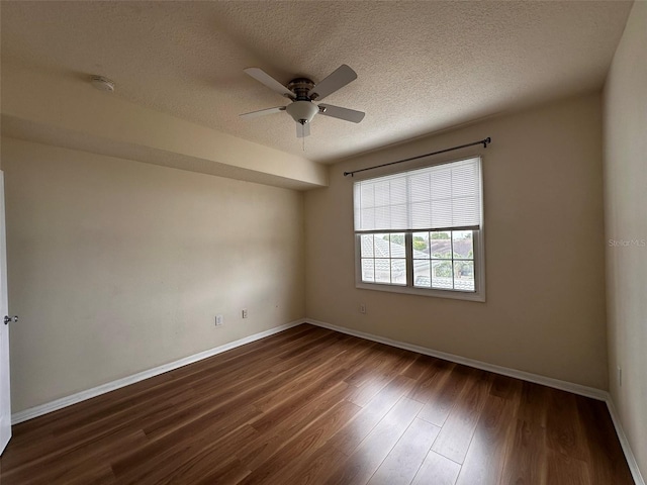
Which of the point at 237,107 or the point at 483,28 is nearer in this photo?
the point at 483,28

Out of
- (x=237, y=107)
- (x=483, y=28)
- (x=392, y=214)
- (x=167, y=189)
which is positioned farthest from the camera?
(x=392, y=214)

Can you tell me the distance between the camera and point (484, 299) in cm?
266

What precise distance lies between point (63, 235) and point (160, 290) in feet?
3.12

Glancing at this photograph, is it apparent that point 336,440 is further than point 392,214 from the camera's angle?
No

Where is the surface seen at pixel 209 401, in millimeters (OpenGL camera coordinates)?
(-1008, -1411, -2262)

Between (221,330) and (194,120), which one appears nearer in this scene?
(194,120)

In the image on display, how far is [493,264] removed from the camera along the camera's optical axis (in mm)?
2609

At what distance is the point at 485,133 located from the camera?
8.66 feet

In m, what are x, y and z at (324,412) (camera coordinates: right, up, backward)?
(0.00, -1.38, -2.07)

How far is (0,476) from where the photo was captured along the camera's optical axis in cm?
152

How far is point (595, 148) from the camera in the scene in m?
2.13

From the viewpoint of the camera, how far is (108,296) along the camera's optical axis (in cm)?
248

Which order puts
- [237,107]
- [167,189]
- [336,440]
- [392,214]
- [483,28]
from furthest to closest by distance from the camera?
1. [392,214]
2. [167,189]
3. [237,107]
4. [336,440]
5. [483,28]

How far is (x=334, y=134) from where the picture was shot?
2.89 meters

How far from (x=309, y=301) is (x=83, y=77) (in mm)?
3694

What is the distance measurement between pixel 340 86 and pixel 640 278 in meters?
2.00

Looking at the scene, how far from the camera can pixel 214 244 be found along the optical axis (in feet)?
10.8

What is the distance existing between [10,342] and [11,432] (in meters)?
0.65

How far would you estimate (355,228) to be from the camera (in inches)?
147

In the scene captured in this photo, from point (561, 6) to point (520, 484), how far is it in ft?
8.46

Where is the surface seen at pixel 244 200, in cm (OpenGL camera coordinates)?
(-111, 59, -358)

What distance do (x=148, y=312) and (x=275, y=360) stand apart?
1.48 metres
